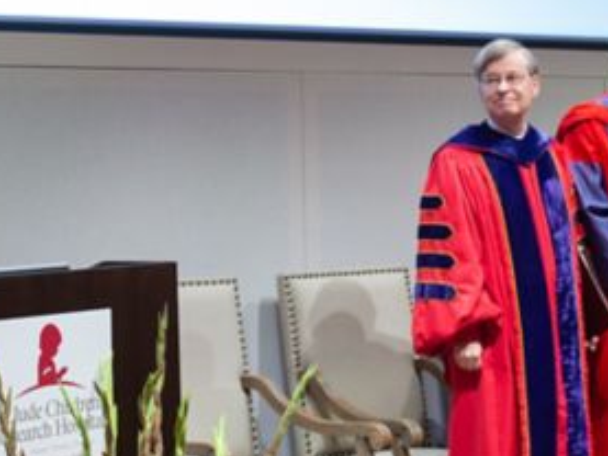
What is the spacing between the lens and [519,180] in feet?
17.5

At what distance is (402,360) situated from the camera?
5934 millimetres

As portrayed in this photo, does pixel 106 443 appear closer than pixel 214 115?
Yes

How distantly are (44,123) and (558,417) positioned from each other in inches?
66.2

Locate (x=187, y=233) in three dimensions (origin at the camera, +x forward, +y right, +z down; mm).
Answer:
(5888, -352, 17)

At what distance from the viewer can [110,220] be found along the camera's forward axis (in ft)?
18.8

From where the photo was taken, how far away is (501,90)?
5271mm

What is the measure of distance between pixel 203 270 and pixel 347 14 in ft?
3.26

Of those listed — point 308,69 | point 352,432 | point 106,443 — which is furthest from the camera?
point 308,69

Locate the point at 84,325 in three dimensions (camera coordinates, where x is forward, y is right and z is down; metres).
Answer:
(3.33, -0.38, 0.17)

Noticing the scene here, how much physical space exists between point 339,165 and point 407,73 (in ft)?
1.32

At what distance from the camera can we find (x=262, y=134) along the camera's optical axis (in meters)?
6.06

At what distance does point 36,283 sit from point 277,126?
2.90 m

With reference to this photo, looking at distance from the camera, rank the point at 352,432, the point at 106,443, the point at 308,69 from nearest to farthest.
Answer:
the point at 106,443
the point at 352,432
the point at 308,69

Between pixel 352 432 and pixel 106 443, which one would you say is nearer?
pixel 106 443

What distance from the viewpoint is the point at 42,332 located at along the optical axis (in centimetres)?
325

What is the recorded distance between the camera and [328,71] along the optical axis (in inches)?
244

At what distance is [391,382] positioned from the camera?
5.88 metres

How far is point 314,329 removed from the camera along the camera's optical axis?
5812 mm

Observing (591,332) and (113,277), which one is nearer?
(113,277)

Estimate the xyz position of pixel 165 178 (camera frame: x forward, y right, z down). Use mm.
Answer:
(5849, -415, -148)

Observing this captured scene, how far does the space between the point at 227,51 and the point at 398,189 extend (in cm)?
79

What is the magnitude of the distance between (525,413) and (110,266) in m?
2.07
